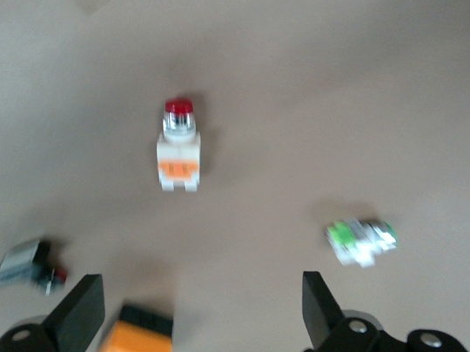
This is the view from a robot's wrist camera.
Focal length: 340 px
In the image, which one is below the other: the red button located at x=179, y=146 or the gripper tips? The gripper tips.
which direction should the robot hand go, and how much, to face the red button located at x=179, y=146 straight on 3.0cm to the left and 5.7cm up.
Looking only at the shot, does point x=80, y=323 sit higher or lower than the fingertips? Lower.
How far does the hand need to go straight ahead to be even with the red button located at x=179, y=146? 12.8cm.
